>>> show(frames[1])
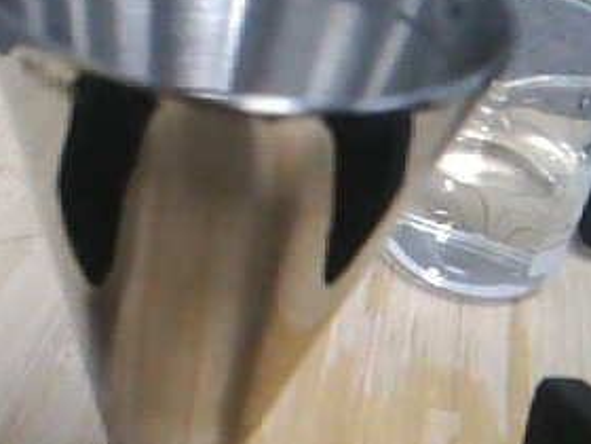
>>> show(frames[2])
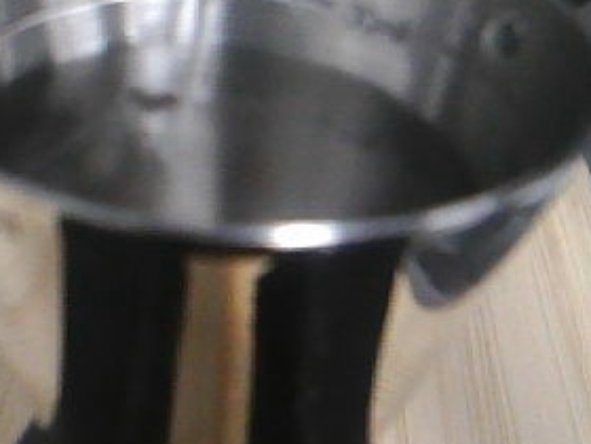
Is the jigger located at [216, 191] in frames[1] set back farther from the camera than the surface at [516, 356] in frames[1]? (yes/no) no
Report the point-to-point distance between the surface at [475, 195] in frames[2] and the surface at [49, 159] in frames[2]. about 0.045 meters
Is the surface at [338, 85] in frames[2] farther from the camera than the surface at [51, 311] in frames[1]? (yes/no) no
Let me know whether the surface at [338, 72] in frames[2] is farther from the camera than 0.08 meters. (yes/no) yes
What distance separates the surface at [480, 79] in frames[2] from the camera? about 0.111 meters
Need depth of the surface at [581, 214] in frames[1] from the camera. about 0.259 meters
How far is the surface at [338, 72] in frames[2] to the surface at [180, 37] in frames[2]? about 0.019 meters
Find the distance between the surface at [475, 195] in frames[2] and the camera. about 0.111 meters
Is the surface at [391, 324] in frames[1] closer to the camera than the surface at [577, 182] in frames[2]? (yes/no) yes
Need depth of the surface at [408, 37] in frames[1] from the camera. about 0.099 meters
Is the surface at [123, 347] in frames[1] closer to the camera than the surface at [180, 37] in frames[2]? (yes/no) yes
